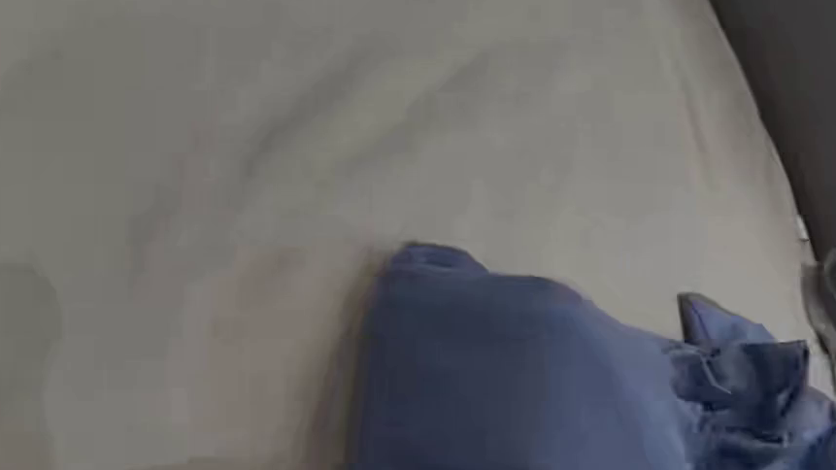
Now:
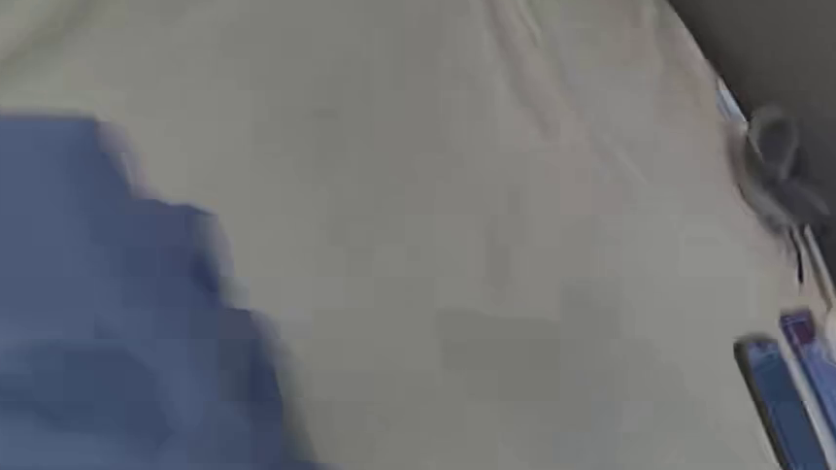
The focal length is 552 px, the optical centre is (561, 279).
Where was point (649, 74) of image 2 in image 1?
[761, 199]
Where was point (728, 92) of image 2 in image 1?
[804, 227]
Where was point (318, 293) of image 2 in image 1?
[647, 323]
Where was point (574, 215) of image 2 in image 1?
[737, 306]
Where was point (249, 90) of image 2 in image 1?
[601, 155]
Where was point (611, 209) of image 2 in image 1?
[751, 307]
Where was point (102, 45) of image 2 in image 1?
[522, 76]
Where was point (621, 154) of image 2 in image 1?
[753, 265]
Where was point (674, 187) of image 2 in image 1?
[776, 299]
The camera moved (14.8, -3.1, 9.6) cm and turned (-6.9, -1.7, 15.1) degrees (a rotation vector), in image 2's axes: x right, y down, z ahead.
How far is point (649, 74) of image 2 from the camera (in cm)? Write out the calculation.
Match in image 1: (761, 199)
Lens distortion: too large to triangulate
Depth ~ 60.2 cm
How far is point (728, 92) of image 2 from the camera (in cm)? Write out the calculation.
Match in image 1: (804, 227)
Lens distortion: too large to triangulate
Depth ~ 81.2 cm
